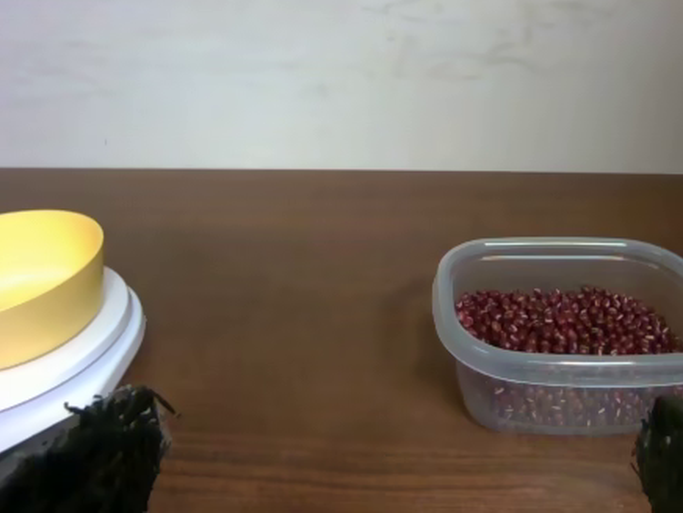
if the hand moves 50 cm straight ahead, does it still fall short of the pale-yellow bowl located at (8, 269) No
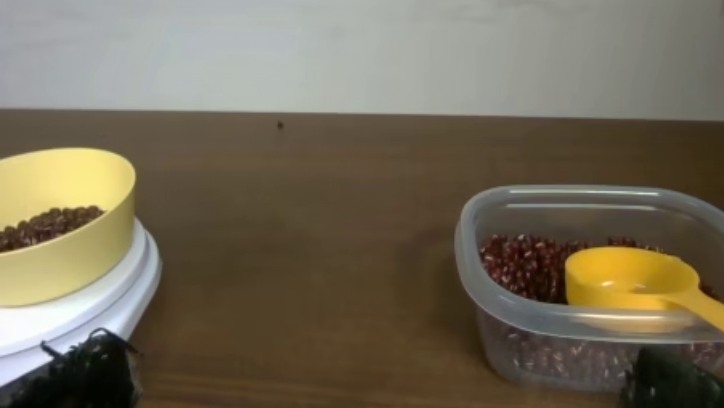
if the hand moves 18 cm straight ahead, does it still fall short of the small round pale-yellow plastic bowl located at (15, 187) Yes
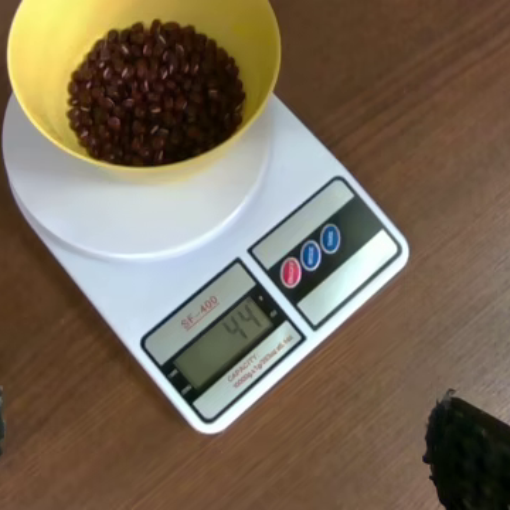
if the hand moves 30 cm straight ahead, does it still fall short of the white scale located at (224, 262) No
